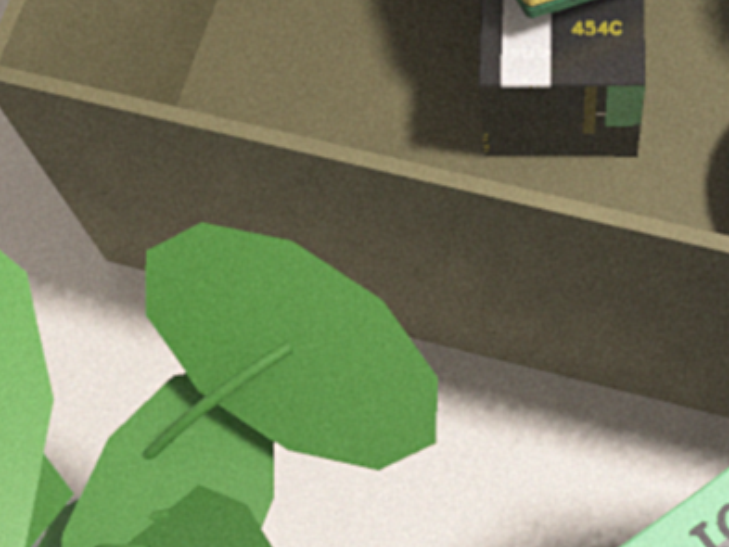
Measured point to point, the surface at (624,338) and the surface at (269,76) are 225mm apart.
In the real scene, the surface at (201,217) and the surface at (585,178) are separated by 179mm, point to point.
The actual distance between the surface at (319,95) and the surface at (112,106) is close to 196mm.
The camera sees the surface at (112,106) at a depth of 542mm.
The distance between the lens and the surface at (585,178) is 695mm.
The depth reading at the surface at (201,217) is 618mm.
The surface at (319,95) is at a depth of 725mm.
